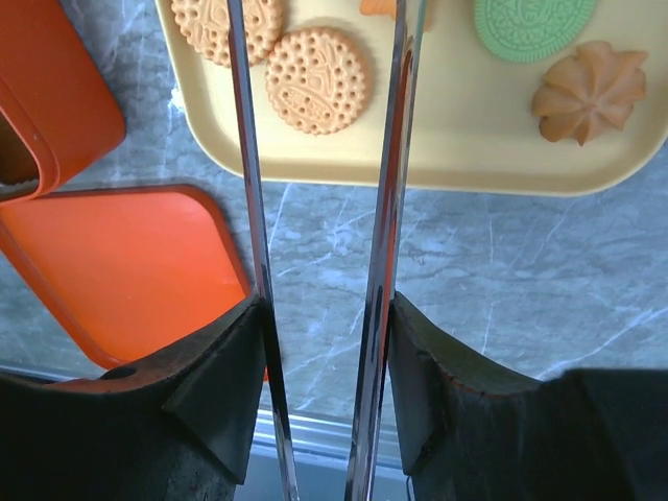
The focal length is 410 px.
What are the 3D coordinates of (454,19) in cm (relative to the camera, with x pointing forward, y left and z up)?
(16.9, -4.7, 9.5)

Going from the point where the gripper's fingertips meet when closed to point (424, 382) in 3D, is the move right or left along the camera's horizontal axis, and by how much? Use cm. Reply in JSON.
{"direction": "right", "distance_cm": 2.1}

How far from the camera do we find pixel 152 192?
0.820 ft

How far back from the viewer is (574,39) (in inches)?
6.46

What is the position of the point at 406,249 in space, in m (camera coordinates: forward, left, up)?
(0.250, -0.039, -0.001)

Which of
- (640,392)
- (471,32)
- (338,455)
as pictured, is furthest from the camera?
(338,455)

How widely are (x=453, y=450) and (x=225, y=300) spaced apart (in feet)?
0.866

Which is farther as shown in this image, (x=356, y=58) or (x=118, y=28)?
(x=118, y=28)

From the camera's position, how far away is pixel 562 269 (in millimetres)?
239

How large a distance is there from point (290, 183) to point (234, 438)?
16.0 centimetres

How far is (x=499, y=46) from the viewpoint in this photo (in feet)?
0.547

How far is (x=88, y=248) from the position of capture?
29.8 centimetres

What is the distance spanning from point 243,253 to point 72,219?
12.4cm

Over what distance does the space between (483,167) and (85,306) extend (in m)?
0.331

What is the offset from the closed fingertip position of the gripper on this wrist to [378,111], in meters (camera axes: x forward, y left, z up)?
(0.049, -0.023, 0.085)

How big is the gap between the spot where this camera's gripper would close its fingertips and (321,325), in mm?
161

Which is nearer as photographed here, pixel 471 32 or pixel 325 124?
pixel 471 32

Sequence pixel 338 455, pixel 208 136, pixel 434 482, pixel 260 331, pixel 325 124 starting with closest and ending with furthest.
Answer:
pixel 434 482
pixel 260 331
pixel 325 124
pixel 208 136
pixel 338 455

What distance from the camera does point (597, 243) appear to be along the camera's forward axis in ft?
0.738

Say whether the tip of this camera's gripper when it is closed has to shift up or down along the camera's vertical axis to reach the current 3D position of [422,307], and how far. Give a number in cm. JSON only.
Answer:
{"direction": "down", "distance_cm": 2.1}

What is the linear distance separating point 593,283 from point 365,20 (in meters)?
0.194

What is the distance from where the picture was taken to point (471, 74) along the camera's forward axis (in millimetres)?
182

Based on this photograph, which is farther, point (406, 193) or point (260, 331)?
point (406, 193)

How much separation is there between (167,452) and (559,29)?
7.43 inches

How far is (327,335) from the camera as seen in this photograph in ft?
1.025

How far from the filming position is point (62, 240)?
0.977 ft

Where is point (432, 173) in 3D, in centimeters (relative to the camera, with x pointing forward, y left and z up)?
(21.1, -4.7, 3.8)
